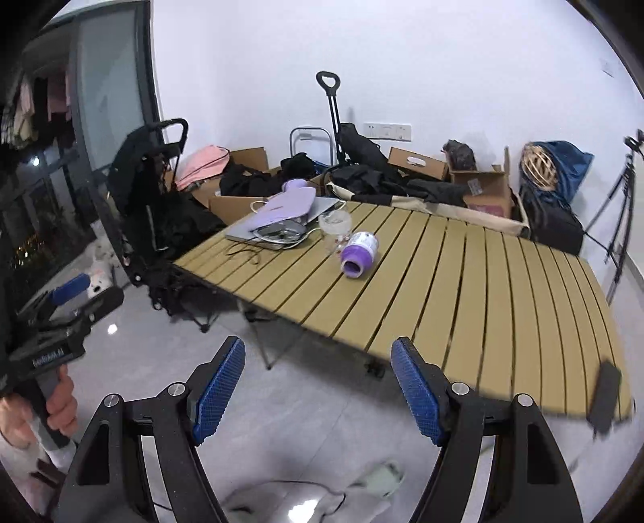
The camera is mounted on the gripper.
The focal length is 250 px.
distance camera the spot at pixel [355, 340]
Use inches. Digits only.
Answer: 14.8
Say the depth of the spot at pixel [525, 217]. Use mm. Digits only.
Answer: 611
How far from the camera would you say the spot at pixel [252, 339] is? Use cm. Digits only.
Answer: 102.1
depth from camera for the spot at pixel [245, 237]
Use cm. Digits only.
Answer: 66.6
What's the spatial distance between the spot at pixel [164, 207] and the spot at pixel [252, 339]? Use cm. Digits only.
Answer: 76.8
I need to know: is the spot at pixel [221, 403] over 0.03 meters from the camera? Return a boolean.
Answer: True
